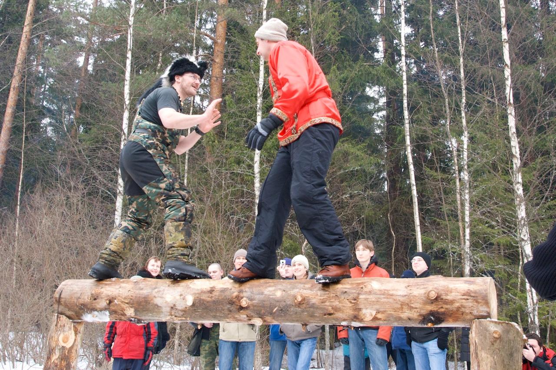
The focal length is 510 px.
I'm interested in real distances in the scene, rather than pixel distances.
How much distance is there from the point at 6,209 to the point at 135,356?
18.4 metres

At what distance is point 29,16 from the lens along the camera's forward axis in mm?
20406

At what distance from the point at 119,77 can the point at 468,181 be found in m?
12.9

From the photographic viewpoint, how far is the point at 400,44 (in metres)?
17.6

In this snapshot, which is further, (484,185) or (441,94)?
(441,94)

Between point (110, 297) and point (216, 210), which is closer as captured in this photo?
point (110, 297)

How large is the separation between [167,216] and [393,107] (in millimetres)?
16774

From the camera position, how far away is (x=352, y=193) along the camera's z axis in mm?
15984

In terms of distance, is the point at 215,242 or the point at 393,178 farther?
the point at 393,178

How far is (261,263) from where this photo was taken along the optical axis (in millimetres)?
4191

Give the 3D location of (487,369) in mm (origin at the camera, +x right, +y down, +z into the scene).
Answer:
(1387, 1223, 3400)

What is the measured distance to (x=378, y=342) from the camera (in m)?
6.59

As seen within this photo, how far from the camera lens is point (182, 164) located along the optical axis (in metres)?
17.2

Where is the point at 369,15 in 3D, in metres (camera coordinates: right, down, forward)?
(3.65, -6.78, 20.50)

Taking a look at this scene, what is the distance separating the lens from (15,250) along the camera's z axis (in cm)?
1315

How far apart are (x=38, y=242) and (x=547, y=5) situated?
17.8 meters

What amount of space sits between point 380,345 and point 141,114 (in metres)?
4.21

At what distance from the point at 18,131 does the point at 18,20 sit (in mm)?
5133

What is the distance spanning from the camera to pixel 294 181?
153 inches

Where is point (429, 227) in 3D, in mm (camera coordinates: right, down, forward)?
(5032, 1422, 17047)

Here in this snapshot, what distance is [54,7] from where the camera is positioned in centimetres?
1744

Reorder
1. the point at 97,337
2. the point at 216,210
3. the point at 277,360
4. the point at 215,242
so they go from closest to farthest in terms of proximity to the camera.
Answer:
1. the point at 277,360
2. the point at 97,337
3. the point at 215,242
4. the point at 216,210

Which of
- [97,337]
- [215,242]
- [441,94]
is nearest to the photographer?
[97,337]
